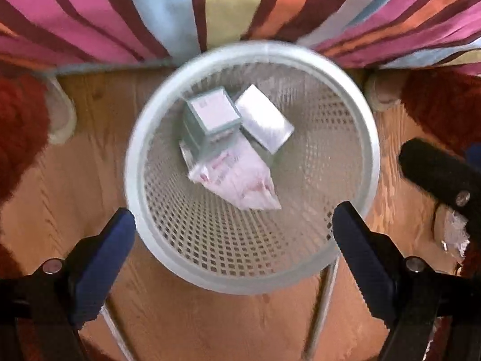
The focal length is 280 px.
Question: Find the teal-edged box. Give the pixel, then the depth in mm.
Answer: x=212, y=120, 285 millimetres

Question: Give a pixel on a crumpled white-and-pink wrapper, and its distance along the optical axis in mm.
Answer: x=233, y=178, 339 millimetres

